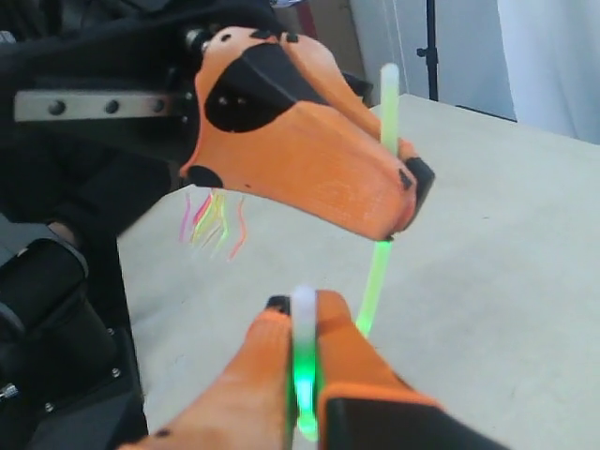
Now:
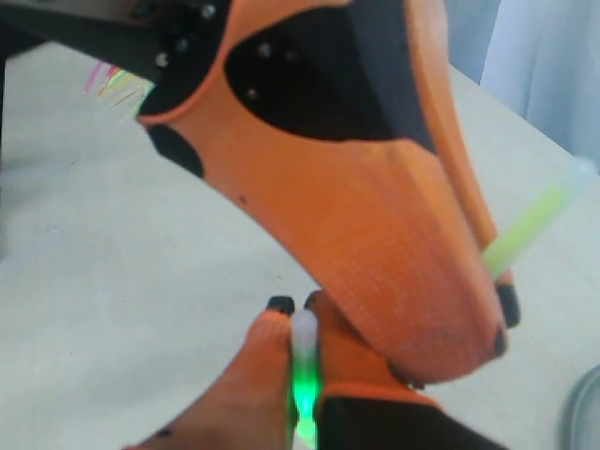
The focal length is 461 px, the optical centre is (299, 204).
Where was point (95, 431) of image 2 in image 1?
out of view
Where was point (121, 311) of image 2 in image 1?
hidden
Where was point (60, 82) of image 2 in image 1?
[161, 240]
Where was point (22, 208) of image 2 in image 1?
[153, 348]
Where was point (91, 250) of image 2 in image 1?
[212, 367]
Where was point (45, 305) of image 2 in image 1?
hidden
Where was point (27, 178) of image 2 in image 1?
[152, 323]
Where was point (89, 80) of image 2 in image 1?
[181, 230]
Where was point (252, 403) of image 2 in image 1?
on the gripper
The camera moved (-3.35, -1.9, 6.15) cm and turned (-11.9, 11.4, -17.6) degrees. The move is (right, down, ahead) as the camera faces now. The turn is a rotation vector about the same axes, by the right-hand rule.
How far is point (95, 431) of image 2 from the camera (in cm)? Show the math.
Match in image 1: out of view, so can't triangulate
Depth ≈ 29.5 cm
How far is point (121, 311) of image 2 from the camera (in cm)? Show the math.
Match in image 1: hidden, so can't triangulate
Depth ≈ 35.6 cm
